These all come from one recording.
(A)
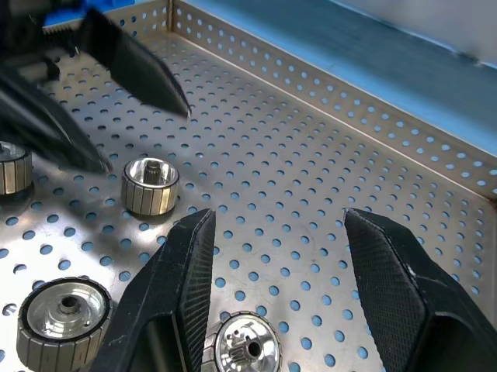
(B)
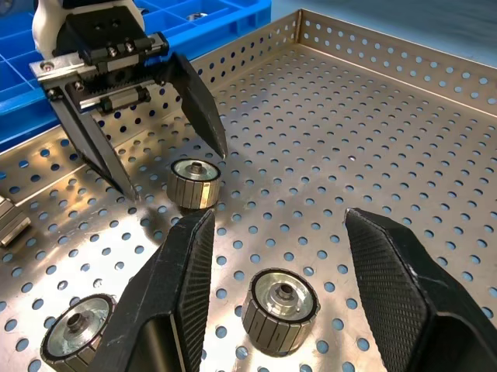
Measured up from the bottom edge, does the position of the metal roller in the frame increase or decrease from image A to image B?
Decrease.

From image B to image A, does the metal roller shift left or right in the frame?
Left.

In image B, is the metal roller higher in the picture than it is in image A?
No.

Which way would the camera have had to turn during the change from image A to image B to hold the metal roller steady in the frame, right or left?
Right.

